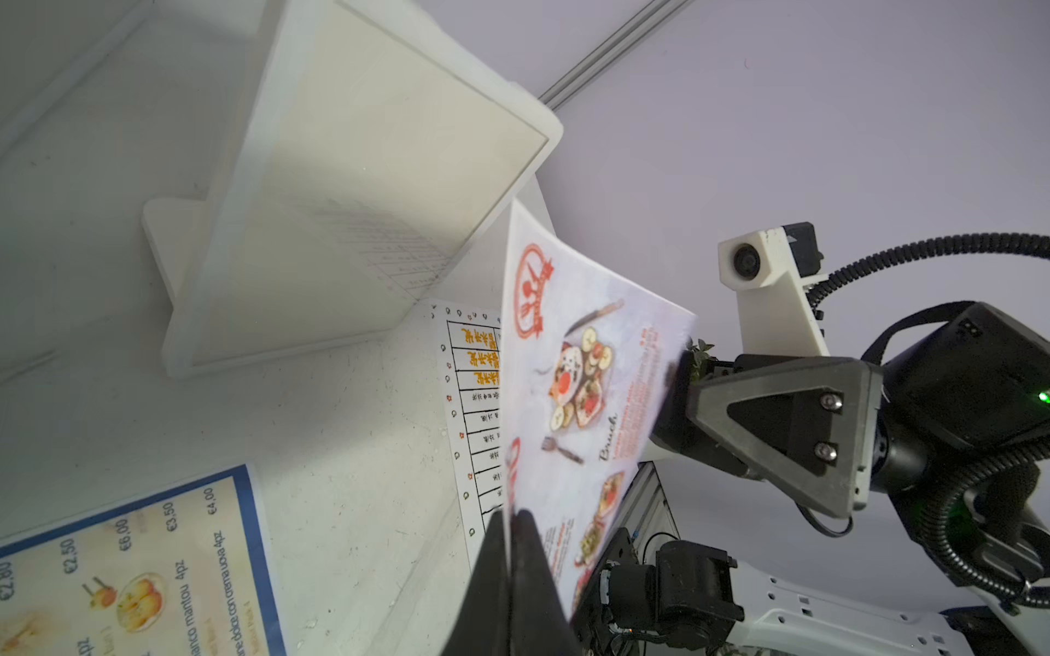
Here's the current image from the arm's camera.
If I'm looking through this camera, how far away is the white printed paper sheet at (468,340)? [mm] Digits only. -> 423
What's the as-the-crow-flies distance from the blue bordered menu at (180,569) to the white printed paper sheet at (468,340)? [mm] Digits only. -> 280
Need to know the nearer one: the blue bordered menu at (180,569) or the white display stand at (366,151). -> white display stand
